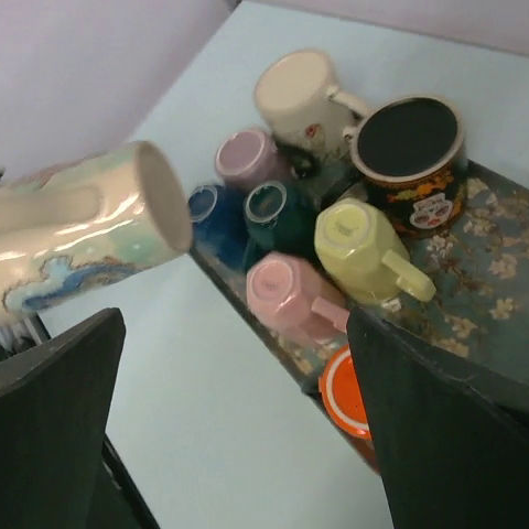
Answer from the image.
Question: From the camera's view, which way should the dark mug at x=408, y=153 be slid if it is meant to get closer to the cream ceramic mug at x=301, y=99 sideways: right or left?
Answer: left

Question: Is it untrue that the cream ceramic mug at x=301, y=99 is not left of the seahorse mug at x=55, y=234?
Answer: no

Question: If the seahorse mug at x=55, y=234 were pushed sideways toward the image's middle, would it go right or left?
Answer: right

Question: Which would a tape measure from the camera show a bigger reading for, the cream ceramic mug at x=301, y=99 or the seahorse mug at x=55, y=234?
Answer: the cream ceramic mug

